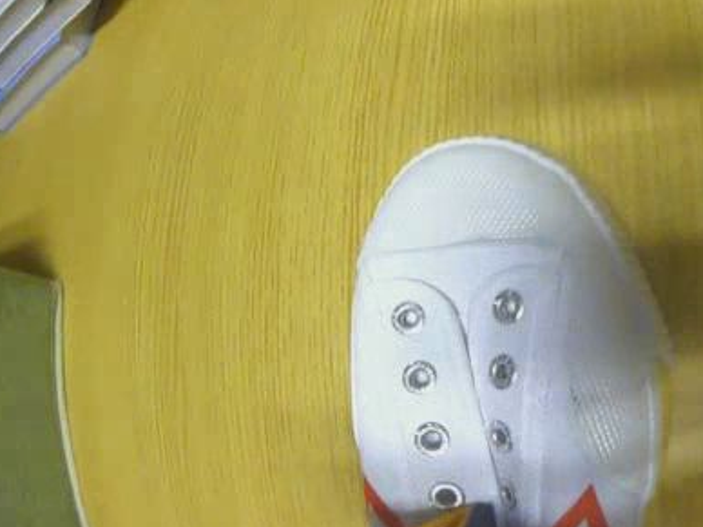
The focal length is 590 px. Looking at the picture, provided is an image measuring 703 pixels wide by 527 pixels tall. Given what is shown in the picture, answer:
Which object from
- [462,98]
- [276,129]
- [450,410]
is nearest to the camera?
[450,410]

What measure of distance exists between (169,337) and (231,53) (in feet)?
0.572

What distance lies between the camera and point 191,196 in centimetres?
30.5

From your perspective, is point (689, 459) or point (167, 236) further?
point (167, 236)

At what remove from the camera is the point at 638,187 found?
167 millimetres

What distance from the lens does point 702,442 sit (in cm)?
14.1

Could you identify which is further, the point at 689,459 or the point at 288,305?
the point at 288,305

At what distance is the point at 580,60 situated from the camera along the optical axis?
0.188m

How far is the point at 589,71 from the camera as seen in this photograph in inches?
7.28

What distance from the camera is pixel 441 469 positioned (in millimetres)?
142

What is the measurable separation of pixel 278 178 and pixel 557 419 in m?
0.184

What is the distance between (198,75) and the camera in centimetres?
33.3

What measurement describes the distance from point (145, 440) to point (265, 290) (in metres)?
0.132

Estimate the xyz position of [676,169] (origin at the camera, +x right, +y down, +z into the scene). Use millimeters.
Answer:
(97, -35, 160)

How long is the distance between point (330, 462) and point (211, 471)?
0.079 meters

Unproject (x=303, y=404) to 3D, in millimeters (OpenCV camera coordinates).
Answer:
(-22, 63, 235)

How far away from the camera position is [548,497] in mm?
122
